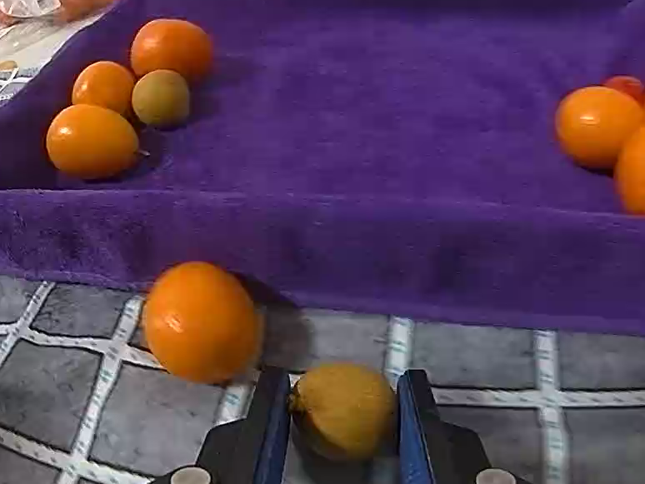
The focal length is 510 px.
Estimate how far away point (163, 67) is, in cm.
21.7
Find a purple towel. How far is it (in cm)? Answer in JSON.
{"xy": [376, 153], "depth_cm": 19.2}
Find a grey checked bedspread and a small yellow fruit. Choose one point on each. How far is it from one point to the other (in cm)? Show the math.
Grey checked bedspread: at (624, 437), depth ≈ 11.5 cm
Small yellow fruit: at (344, 408), depth ≈ 10.9 cm
Gap across the image ≈ 7.5 cm
Depth gap = 11.5 - 10.9 = 0.6 cm
Distance = sqrt(gap across the image^2 + depth gap^2) = sqrt(7.5^2 + 0.6^2) = 7.5 cm
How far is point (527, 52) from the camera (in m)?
0.24
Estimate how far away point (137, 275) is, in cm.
15.2
